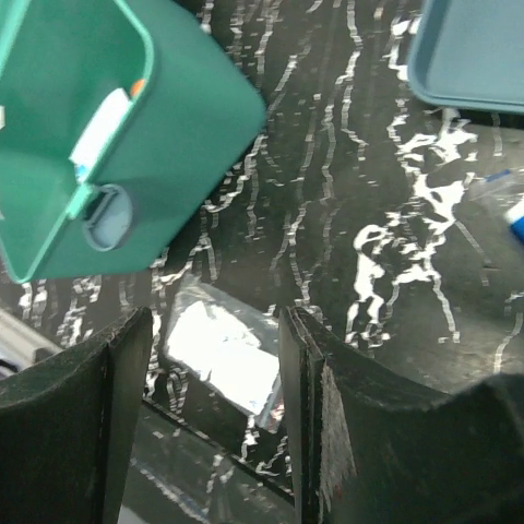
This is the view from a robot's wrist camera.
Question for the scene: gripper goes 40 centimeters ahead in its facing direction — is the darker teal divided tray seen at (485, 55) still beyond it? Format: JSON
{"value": false}
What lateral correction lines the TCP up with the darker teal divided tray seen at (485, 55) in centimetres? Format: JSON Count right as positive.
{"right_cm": 15.1}
